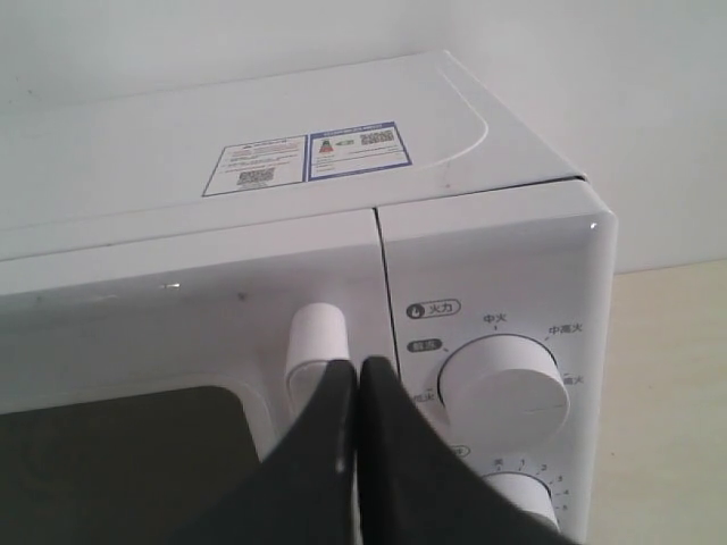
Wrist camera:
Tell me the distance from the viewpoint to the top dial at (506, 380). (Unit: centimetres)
Around 19.8 centimetres
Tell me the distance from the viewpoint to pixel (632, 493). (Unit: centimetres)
Around 37.8 centimetres
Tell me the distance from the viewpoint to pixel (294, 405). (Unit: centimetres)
Around 17.7 centimetres
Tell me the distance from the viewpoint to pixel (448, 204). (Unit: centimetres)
Around 20.6 centimetres
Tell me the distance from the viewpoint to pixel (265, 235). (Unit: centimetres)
Around 20.7 centimetres
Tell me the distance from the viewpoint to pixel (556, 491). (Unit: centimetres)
Around 25.2 centimetres
